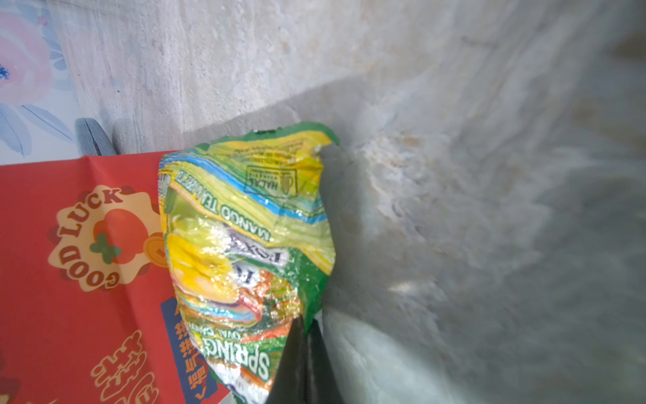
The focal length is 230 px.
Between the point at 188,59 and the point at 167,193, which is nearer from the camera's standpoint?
the point at 167,193

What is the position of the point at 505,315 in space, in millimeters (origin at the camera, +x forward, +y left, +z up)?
(62, -55, -29)

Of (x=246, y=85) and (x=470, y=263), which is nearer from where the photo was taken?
(x=470, y=263)

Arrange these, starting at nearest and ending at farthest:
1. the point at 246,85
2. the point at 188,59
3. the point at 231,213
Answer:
the point at 231,213 → the point at 246,85 → the point at 188,59

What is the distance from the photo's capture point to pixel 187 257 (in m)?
0.098

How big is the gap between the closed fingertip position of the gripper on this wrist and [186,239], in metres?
0.061

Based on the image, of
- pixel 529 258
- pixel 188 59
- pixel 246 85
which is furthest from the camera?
pixel 188 59

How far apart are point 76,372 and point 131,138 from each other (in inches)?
8.09

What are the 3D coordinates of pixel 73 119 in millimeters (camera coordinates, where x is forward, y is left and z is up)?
(453, 464, 156)

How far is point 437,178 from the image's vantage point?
65mm

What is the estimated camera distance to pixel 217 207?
0.291 feet

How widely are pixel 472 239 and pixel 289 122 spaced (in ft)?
0.248

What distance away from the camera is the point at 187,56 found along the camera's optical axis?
0.136m

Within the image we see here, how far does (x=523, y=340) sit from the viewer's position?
61mm

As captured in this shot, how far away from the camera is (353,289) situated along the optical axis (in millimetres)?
95

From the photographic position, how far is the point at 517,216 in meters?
0.056

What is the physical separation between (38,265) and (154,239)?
5.1cm

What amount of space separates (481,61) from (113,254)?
0.190 m

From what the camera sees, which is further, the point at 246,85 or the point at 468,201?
the point at 246,85

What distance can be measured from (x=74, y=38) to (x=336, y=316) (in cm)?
46.6

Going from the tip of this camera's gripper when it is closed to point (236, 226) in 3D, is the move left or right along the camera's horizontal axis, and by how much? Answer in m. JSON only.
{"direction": "left", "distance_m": 0.025}

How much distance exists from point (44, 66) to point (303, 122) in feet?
2.071

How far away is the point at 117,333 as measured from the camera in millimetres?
140

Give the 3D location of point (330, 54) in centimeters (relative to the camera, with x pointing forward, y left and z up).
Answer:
(7.7, -0.8, 4.7)

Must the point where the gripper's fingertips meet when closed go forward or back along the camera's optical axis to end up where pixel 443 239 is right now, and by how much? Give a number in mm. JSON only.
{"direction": "back", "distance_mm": 26}

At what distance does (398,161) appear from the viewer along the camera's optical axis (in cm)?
7.1

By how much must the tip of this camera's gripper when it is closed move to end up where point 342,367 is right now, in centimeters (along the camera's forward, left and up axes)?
(1.6, -1.9, -2.5)
